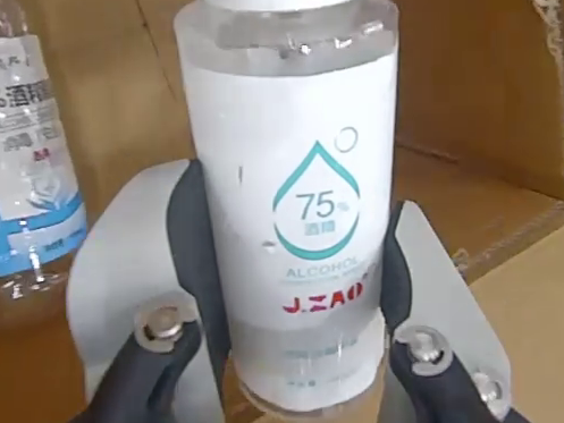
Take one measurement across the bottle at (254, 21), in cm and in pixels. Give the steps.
Real span ~ 3.8 cm
Endpoints: (177, 33), (388, 1)
Span in the image = sqrt((388 - 177)**2 + (33 - 1)**2) = 213 px
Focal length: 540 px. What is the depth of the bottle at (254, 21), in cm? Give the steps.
Depth = focal length * real span / span in the image = 540 * 3.8 / 213 = 9.6 cm
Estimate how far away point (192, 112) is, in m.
0.103
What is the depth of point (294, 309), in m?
0.114
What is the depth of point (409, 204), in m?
0.127
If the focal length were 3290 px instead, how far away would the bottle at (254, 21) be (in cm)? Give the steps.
Depth = focal length * real span / span in the image = 3290 * 3.8 / 213 = 58.7 cm
